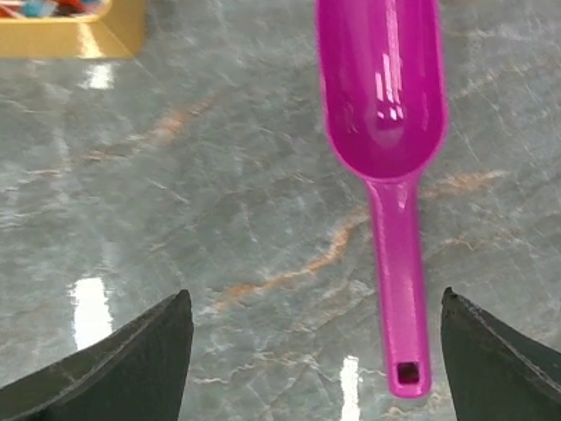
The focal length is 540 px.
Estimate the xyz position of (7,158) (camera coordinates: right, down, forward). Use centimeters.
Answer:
(-15.0, -2.8, 31.2)

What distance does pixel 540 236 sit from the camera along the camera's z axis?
11.29 inches

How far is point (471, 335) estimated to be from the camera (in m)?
0.116

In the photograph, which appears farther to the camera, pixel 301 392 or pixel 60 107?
pixel 60 107

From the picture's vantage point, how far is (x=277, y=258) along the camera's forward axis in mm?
296

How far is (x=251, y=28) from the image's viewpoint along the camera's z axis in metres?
0.308

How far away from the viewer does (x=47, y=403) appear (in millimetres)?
80

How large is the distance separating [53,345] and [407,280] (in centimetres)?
19.5

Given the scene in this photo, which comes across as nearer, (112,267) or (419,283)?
(419,283)

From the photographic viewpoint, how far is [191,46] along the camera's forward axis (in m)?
0.310

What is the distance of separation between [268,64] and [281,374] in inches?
6.73

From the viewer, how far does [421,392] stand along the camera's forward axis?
10.37 inches

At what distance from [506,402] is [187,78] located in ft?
0.845

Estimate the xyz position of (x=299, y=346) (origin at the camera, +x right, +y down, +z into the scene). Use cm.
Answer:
(1.1, 7.4, 29.1)

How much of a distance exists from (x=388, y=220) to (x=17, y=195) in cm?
20.4

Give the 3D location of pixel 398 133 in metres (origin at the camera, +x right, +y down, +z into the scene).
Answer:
(0.061, -0.040, 0.278)

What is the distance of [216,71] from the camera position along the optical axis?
0.308 meters

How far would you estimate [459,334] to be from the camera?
0.416 ft

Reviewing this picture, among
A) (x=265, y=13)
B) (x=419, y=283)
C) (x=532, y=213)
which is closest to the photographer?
(x=419, y=283)

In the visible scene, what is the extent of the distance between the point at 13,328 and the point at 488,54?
303 mm

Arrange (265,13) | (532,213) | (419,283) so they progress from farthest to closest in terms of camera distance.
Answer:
(265,13), (532,213), (419,283)

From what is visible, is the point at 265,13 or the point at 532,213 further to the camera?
the point at 265,13

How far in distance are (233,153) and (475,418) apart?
0.710 ft
